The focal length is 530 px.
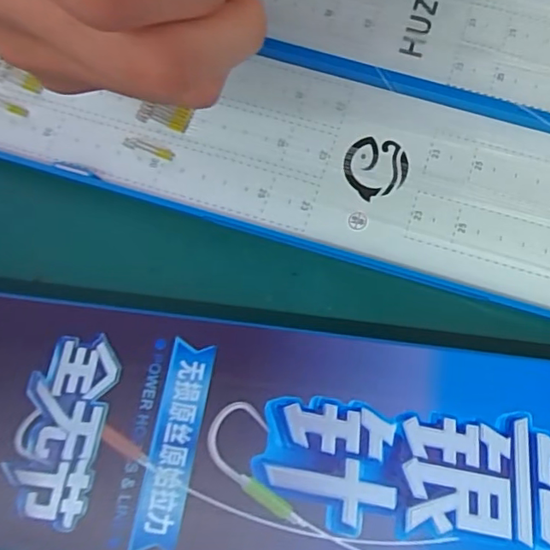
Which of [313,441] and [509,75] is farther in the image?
[509,75]

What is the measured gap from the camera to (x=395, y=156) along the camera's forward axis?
23.3 centimetres

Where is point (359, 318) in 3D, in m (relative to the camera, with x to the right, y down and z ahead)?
(0.038, 0.018, 0.224)

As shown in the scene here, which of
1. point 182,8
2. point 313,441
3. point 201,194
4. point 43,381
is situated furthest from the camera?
point 201,194

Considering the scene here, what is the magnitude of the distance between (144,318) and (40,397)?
0.142 feet

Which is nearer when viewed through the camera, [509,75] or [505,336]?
[505,336]

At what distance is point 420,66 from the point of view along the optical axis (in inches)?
9.42

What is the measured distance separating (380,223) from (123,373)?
0.116m

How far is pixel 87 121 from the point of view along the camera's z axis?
0.865 ft

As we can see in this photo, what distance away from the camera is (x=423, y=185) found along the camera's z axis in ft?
0.746

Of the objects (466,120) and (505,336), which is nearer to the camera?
(505,336)

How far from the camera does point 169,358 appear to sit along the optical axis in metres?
0.212

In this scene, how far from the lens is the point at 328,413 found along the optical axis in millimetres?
197

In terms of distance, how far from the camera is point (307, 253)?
0.762ft

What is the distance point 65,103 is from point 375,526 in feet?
0.738

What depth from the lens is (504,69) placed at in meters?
0.232

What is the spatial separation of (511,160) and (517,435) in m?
0.118

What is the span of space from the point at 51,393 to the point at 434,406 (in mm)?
139

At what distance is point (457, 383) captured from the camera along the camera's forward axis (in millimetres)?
190

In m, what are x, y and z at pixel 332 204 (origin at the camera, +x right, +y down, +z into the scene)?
(0.027, -0.031, 0.234)

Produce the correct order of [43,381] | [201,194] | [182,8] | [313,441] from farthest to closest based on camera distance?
1. [201,194]
2. [43,381]
3. [313,441]
4. [182,8]

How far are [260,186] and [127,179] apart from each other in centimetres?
5.8

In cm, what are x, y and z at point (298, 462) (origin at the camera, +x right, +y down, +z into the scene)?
(1.1, 6.6, 19.6)
